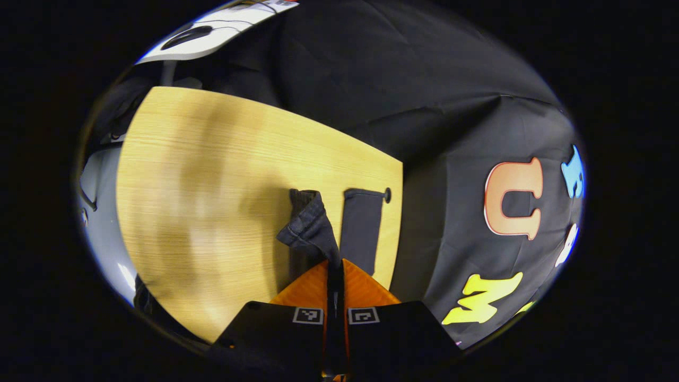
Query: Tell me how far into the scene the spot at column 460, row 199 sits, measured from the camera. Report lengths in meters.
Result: 0.454 meters
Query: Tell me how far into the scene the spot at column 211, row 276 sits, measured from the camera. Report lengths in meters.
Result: 0.156 meters
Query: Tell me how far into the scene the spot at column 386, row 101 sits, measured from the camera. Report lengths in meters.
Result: 0.523 meters
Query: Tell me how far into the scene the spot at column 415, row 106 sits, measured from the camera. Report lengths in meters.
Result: 0.500 meters
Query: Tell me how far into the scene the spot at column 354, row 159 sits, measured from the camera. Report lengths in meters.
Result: 0.384 meters
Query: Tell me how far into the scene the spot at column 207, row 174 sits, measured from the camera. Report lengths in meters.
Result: 0.162 meters
